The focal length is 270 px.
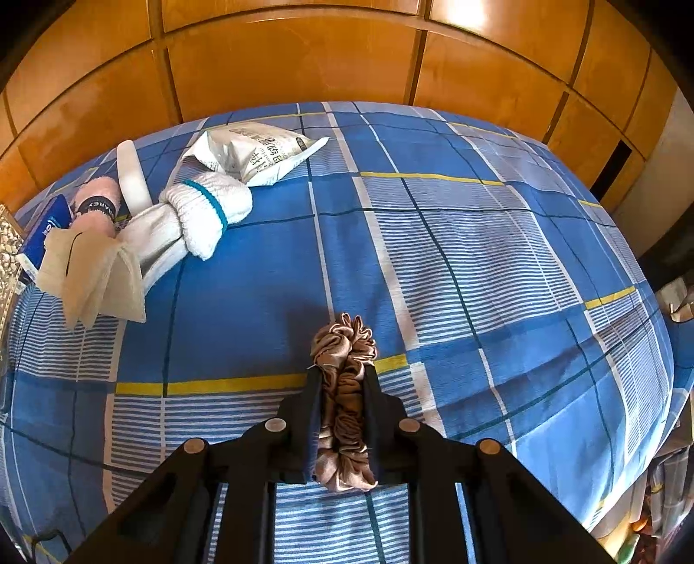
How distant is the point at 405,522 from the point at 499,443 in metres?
0.062

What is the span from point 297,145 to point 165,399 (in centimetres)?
20.9

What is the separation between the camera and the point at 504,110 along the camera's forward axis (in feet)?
1.175

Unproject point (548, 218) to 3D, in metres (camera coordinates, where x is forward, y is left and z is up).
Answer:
(0.214, -0.226, 0.093)

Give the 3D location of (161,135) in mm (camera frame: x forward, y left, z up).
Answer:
(265, 261, 245)

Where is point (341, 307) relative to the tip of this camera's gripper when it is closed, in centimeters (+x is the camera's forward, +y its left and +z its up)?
(1.5, 0.1, 3.4)

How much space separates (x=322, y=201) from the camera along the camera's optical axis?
190 mm

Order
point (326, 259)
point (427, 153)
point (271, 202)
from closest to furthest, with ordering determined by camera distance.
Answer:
point (326, 259) < point (271, 202) < point (427, 153)

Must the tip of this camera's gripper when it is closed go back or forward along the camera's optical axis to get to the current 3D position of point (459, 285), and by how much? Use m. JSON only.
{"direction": "forward", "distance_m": 0.028}

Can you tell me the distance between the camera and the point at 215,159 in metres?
0.196

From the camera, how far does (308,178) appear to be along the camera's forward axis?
8.05 inches

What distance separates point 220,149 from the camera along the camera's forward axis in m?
0.185

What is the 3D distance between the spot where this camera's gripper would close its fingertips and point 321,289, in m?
0.050

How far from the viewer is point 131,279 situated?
0.329 feet

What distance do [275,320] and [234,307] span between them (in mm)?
26

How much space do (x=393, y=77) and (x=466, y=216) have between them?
0.318 metres

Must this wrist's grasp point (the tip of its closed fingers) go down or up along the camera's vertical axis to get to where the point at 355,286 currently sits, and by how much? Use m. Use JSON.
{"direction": "up", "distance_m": 0.046}

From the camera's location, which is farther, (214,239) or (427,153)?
(427,153)

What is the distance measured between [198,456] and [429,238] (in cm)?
18.1

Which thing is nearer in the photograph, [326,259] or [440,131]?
[326,259]

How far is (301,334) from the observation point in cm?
13.5

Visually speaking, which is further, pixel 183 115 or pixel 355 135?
pixel 183 115

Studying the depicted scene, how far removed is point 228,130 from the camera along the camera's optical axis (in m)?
0.185

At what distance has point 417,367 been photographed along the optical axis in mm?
127

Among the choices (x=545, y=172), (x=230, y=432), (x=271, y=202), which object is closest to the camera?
(x=230, y=432)

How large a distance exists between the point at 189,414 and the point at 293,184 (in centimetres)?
18.1

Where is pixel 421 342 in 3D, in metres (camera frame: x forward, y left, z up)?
(0.135, -0.043, -0.021)
